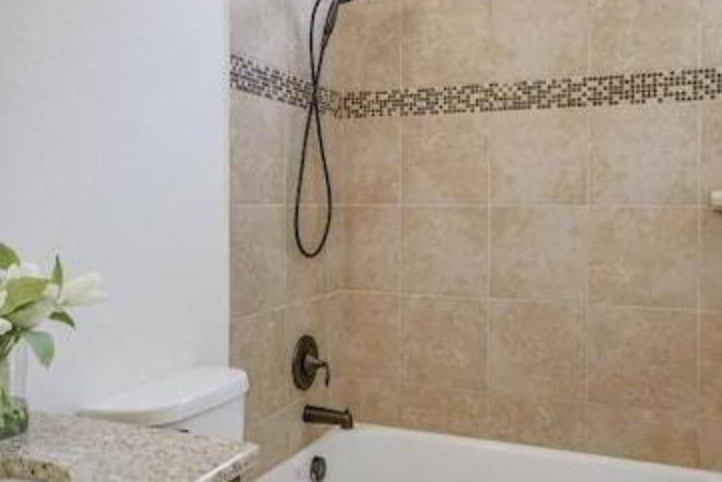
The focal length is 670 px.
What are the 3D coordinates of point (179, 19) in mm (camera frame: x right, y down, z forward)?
(-467, -570, 1672)

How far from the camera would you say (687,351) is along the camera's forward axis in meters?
2.24

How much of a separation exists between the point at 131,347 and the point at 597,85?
5.61 feet

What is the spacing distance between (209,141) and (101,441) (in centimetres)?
95

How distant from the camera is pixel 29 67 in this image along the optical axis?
1.26 m

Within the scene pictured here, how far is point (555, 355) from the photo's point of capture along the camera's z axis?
2.38 meters

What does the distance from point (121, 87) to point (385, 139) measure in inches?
48.8

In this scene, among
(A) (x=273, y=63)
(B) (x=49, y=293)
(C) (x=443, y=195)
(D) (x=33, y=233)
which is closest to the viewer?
(B) (x=49, y=293)

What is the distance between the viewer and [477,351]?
8.16ft

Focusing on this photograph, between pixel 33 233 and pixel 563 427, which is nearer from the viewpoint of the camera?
pixel 33 233

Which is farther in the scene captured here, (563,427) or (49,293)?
(563,427)

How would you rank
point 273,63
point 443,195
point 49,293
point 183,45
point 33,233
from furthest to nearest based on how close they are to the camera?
point 443,195
point 273,63
point 183,45
point 33,233
point 49,293

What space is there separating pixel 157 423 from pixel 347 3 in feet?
5.49

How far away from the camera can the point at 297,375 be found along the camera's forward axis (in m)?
2.29

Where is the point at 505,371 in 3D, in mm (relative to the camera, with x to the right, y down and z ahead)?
(519, 466, 2447)

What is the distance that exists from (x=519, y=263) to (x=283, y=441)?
1020mm

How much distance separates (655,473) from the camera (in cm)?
223

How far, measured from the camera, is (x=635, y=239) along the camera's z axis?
2262mm

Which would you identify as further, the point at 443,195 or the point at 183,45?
the point at 443,195

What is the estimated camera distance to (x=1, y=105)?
1.21 meters

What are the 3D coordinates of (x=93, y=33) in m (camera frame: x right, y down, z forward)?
(-0.58, -0.45, 1.41)

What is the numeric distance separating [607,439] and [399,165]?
1210 mm

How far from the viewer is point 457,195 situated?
2473mm
